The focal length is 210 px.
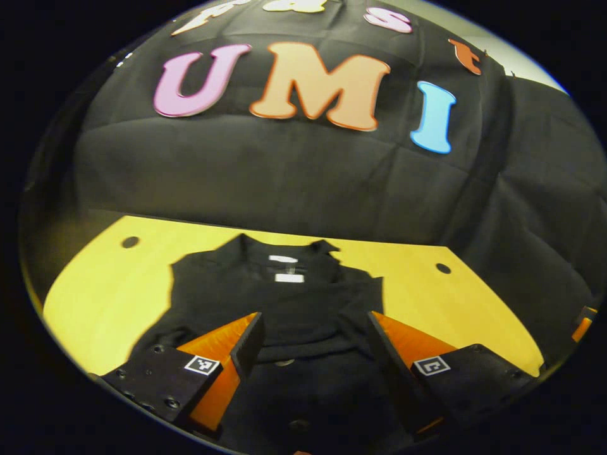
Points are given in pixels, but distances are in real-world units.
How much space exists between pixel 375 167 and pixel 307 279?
16.19 inches

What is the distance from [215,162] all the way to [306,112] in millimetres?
284

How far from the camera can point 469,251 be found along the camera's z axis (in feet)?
2.542

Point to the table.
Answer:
[103,291]

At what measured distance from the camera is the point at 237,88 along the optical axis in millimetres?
387

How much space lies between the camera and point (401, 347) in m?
0.079

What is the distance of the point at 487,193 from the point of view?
24.11 inches

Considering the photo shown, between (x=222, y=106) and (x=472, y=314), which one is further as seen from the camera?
(x=222, y=106)

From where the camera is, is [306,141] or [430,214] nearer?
[306,141]

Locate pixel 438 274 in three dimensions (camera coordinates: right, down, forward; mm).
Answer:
(366, 147, 442)

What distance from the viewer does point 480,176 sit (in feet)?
1.855

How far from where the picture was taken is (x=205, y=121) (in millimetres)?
423

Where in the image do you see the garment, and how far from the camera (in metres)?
[286, 297], 0.312 metres

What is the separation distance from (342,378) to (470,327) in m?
0.308

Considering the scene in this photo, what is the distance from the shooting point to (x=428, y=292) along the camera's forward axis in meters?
0.364

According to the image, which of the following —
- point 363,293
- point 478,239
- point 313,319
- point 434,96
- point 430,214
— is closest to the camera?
point 313,319

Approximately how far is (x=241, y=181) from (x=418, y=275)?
547 mm

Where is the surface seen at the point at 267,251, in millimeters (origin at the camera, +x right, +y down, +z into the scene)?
(-81, 60, 436)

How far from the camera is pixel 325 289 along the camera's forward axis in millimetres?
333
